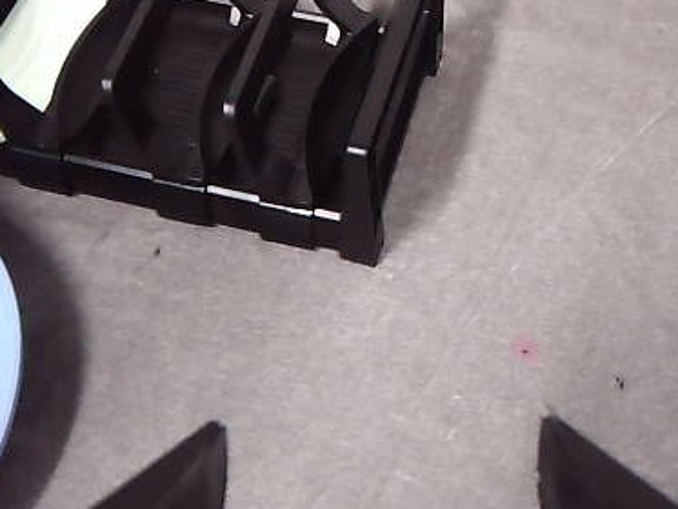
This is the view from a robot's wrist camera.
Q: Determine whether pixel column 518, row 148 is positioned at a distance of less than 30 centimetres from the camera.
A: no
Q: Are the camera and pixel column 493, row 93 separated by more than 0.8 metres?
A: no
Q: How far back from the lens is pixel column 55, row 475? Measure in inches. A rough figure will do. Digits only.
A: 12
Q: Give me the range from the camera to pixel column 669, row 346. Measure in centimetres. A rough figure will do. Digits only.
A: 31
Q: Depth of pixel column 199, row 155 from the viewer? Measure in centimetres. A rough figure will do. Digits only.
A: 34
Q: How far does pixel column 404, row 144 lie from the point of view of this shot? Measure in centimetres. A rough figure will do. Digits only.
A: 37
